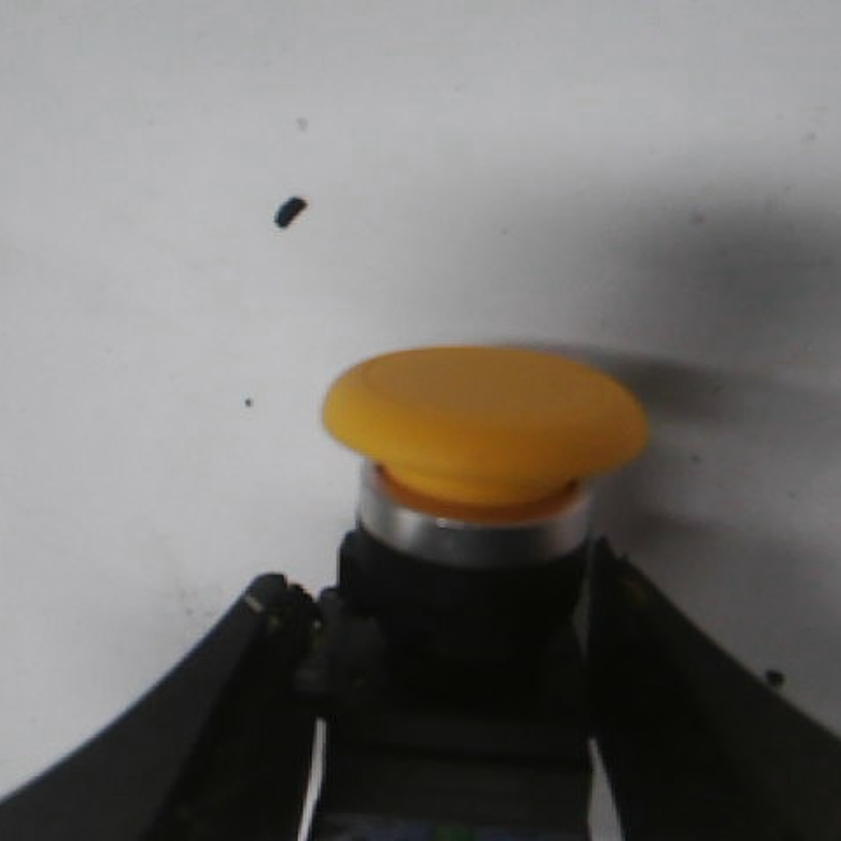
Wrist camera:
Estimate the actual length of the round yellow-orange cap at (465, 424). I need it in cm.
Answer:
About 3.8 centimetres
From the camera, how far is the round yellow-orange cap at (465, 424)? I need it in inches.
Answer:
About 3.7 inches
